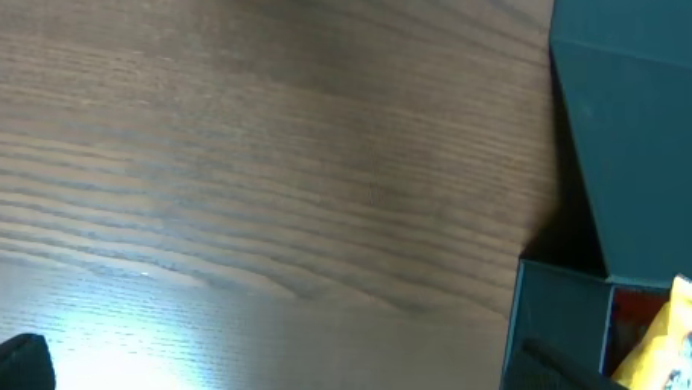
### Lateral offset, tool tip to the lid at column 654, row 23?
About 11.6 in to the right.

### What is the distance between the camera and the lid?
14.9 in from the camera.

### in my own camera frame should I move up or down so I'm pointing straight at the lid
Direction: up.

